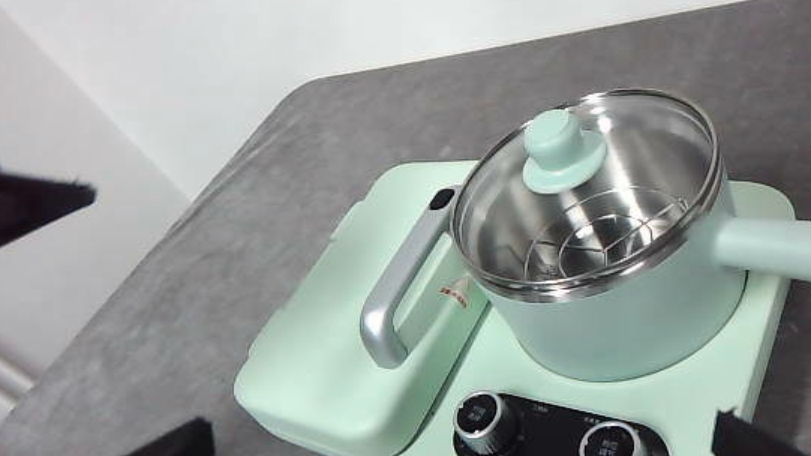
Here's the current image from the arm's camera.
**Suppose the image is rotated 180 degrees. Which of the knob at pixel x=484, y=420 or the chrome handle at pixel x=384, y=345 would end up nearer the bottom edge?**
The chrome handle

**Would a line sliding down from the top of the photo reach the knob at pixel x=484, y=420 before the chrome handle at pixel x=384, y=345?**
No

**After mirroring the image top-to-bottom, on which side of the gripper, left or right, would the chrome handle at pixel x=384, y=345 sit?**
Left

